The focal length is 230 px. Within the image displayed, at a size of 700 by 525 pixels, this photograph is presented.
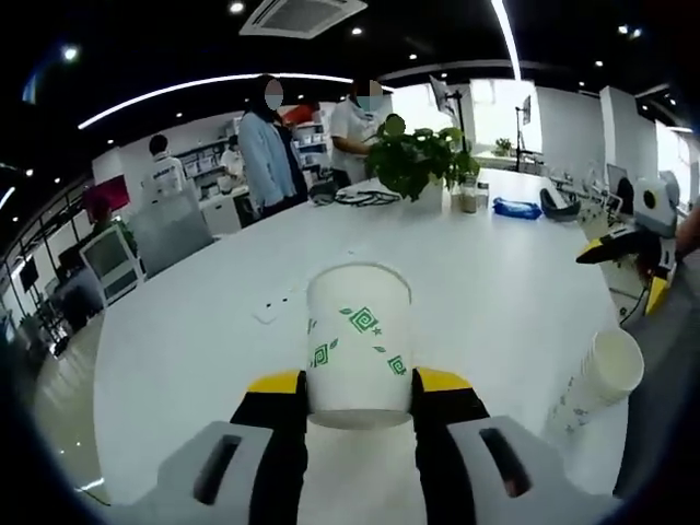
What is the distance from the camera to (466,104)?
4151 mm

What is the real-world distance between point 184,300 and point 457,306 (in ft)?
1.961

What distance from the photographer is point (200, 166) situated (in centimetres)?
368.3

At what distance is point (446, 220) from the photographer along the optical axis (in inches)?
25.77

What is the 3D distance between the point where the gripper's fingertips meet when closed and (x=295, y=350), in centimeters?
20.9

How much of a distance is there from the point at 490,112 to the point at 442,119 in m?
1.240

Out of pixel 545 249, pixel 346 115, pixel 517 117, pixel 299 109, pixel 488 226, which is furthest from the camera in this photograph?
pixel 299 109

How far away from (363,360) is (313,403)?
0.101ft

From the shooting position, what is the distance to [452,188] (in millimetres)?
742

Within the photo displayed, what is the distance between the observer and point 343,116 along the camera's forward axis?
1.378 metres

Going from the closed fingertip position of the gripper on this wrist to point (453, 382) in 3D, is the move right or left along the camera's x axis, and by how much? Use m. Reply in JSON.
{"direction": "right", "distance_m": 0.044}

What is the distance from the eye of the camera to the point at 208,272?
0.571 m

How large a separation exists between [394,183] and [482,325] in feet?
1.809

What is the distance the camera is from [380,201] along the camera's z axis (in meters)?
0.907

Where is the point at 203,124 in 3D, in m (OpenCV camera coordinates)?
(-3.258, -2.961, 3.507)

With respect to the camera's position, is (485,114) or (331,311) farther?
(485,114)

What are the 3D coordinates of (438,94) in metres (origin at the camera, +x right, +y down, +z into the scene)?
(0.711, -1.443, 1.516)

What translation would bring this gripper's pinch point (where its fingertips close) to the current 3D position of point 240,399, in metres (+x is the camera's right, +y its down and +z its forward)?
(-0.145, 0.125, 0.105)

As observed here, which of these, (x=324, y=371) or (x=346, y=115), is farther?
(x=346, y=115)

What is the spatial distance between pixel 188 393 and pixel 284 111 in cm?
627.6

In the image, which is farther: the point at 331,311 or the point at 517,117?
the point at 517,117

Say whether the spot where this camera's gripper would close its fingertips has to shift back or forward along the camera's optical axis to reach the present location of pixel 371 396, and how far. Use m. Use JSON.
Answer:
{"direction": "back", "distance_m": 0.042}

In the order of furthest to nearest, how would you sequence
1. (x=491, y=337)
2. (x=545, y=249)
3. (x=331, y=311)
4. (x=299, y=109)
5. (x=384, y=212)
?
(x=299, y=109)
(x=384, y=212)
(x=545, y=249)
(x=491, y=337)
(x=331, y=311)

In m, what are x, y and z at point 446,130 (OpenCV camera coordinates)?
(0.300, -0.432, 0.631)

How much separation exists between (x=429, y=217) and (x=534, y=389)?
590 millimetres

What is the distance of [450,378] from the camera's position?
85 millimetres

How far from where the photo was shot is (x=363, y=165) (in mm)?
1501
